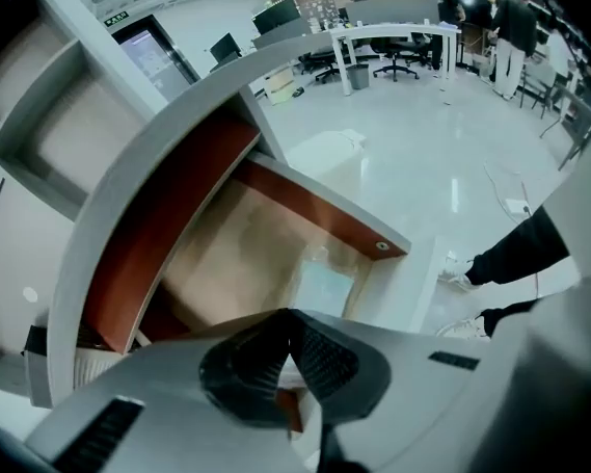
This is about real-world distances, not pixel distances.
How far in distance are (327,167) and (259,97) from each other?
3.882 m

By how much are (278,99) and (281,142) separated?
136.6 centimetres

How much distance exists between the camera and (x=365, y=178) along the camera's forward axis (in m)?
0.829

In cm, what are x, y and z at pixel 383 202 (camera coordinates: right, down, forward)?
(43.9, -16.6, 71.5)

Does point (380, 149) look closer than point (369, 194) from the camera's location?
No

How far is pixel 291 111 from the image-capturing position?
1712mm

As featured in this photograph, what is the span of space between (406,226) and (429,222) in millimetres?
108

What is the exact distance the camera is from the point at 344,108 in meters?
1.307

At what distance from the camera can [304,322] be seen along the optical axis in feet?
0.299

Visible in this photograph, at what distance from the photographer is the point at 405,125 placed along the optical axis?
2.985 feet

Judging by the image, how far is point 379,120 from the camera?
1037 millimetres

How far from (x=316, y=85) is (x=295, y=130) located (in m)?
1.495

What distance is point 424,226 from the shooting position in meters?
0.583

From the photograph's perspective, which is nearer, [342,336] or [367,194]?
[342,336]

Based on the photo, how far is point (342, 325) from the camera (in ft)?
0.282

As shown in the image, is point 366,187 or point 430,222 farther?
point 366,187

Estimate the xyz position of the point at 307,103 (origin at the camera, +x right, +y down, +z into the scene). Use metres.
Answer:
(0.183, -1.745, 1.671)
